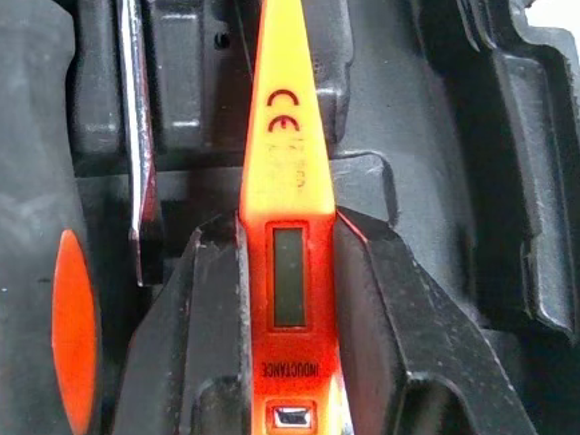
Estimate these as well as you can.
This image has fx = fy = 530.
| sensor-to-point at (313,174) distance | 89 mm |
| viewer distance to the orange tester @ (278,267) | 88 mm |
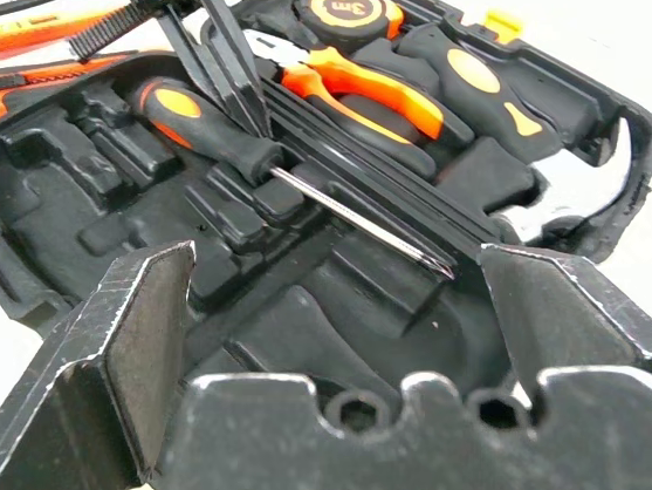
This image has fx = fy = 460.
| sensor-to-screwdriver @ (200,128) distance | 224 mm |
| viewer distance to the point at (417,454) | 43 mm |
